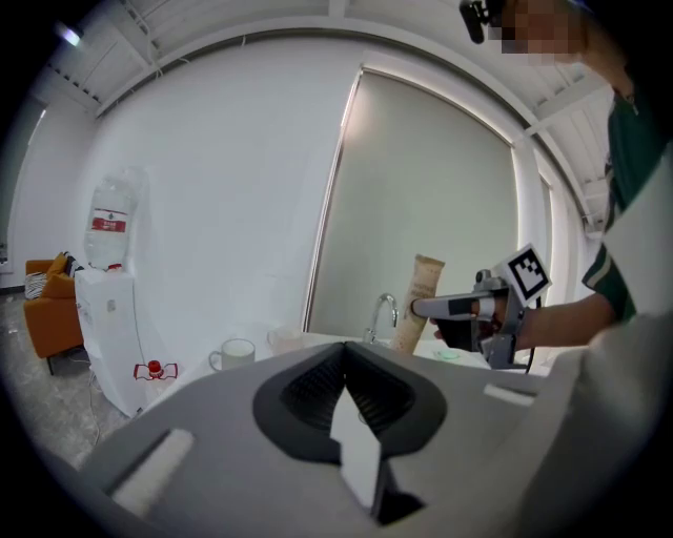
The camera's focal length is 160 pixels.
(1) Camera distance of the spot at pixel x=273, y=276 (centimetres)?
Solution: I'd estimate 55.2 cm.
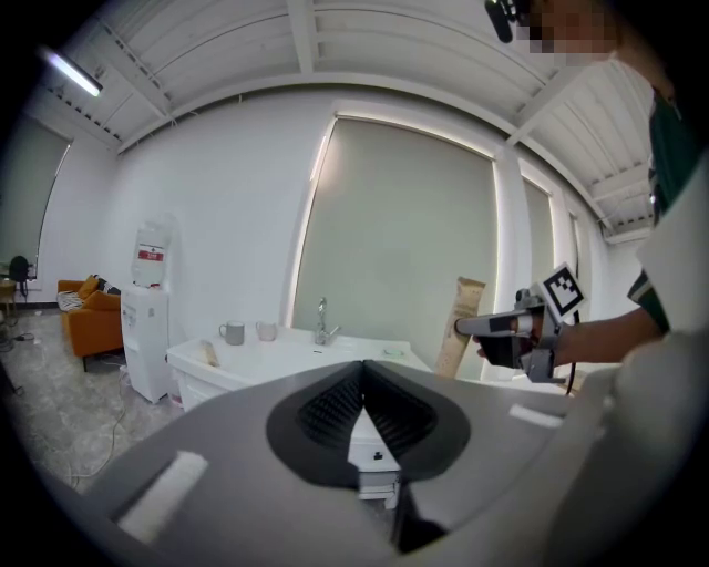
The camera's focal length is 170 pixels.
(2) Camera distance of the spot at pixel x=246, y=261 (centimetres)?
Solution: I'd estimate 89.4 cm.
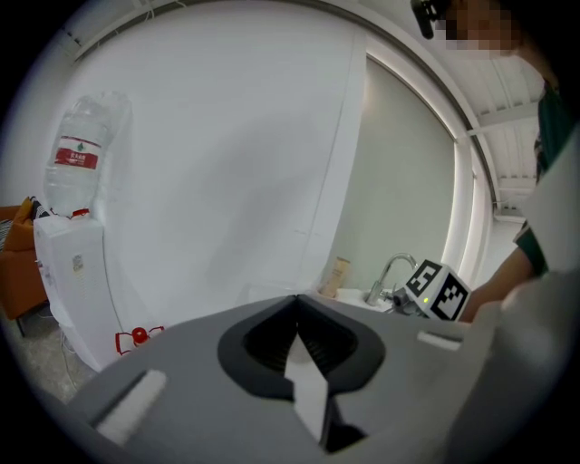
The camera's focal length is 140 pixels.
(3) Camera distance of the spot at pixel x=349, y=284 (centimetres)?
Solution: I'd estimate 71.4 cm.
